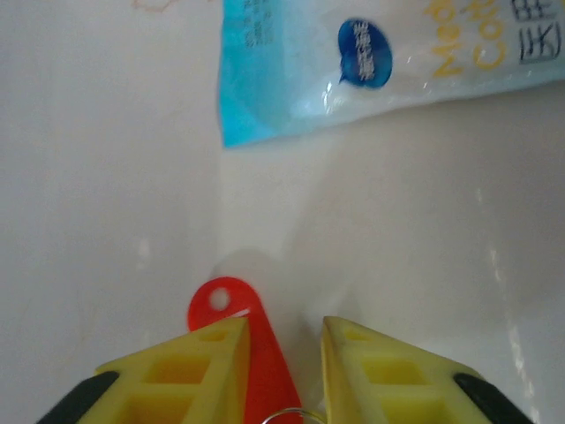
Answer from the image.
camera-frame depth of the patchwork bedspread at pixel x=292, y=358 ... Not in this picture
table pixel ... x=105, y=177
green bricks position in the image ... No green bricks visible
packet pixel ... x=388, y=62
